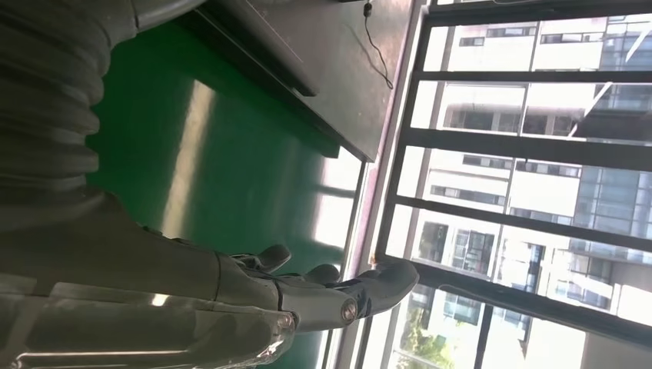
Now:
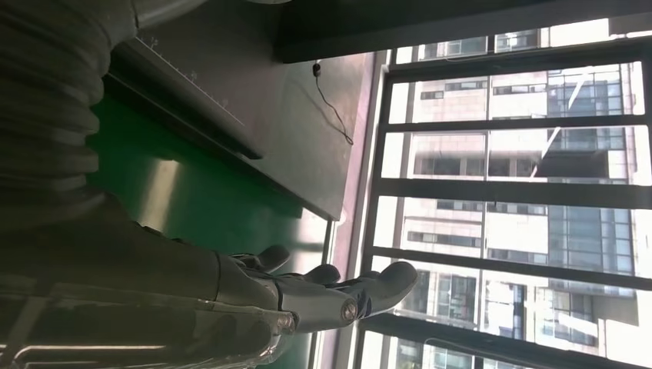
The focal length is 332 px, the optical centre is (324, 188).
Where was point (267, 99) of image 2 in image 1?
[322, 38]
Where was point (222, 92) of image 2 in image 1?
[286, 29]
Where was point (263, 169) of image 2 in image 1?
[313, 106]
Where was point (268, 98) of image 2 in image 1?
[323, 37]
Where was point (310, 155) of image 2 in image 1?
[353, 97]
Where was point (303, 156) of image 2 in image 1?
[347, 97]
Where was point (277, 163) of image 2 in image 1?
[325, 102]
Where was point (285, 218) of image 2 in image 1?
[321, 158]
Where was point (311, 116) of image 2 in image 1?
[357, 57]
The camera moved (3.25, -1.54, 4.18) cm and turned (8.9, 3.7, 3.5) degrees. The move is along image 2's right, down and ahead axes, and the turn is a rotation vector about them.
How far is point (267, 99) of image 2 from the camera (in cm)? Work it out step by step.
In image 1: (322, 38)
Lens distortion: small
With the camera's turn undone = (322, 38) rotated by (-8.9, -3.7, -3.5) degrees = (294, 97)
Shift in x = 294 - 267 = 27 px
Pixels from centre = 294 - 324 = -30 px
Depth = (focal length · move right - pixels from centre · move ahead) / shift = (332 · 3.25 - (-30) · 4.18) / 27 = (1079 - (-125.4)) / 27 = 1204.4 / 27 = 44.6 cm
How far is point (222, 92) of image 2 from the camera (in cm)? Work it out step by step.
In image 1: (286, 29)
Lens distortion: small
With the camera's turn undone = (286, 29) rotated by (-8.9, -3.7, -3.5) degrees = (259, 90)
Shift in x = 259 - 222 = 37 px
Pixels from centre = 259 - 324 = -65 px
Depth = (focal length · move right - pixels from centre · move ahead) / shift = (332 · 3.25 - (-65) · 4.18) / 37 = (1079 - (-271.7)) / 37 = 1350.7 / 37 = 36.5 cm
